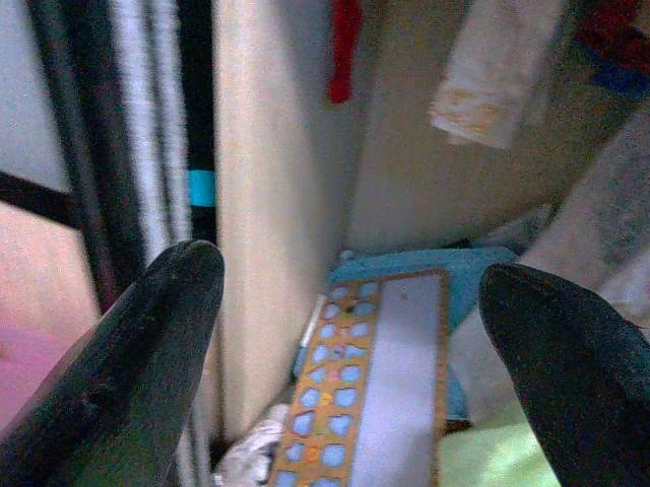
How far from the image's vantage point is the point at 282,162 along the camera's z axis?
0.421 meters

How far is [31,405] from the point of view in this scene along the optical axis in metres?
0.055

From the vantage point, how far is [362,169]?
2.214ft

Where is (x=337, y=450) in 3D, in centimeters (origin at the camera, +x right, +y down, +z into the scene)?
(1.1, 24.7, 48.8)

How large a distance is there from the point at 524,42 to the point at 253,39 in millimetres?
230

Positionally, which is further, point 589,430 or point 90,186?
point 90,186

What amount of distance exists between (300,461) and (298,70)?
0.435m

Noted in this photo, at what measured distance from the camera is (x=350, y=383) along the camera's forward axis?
0.549 m

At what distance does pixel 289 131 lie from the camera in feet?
1.361

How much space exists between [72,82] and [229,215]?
211 millimetres

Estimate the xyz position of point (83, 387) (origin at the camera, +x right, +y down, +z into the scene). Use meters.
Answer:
(-0.033, 0.020, 0.056)

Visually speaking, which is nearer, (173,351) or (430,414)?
(173,351)

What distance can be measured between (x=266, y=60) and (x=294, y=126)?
3.34 inches

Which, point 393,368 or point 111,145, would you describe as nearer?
point 111,145

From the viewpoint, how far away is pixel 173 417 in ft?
0.238

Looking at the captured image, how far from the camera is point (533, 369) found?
8.1 centimetres

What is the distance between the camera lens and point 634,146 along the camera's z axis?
15.24 inches

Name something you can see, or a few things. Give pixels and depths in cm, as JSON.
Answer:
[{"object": "blue box", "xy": [457, 268], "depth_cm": 62.1}]
